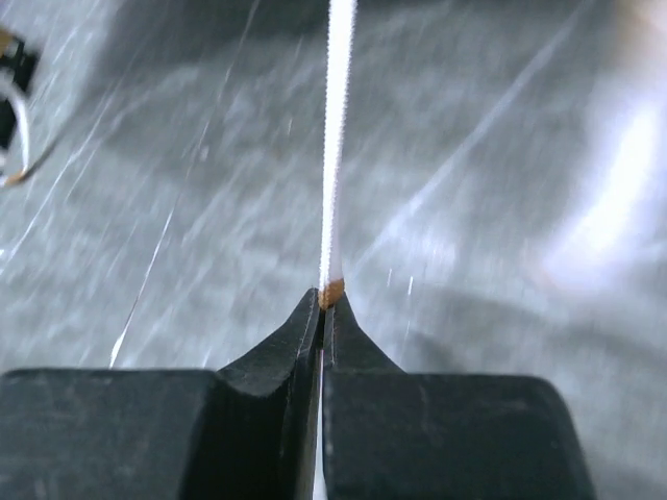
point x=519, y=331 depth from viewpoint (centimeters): 15.2
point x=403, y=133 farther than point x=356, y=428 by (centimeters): 16.4
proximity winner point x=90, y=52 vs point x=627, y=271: point x=627, y=271
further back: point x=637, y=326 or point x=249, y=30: point x=249, y=30
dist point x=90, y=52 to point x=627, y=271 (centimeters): 45.9
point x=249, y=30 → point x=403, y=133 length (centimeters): 15.0
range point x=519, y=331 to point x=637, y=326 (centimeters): 3.7
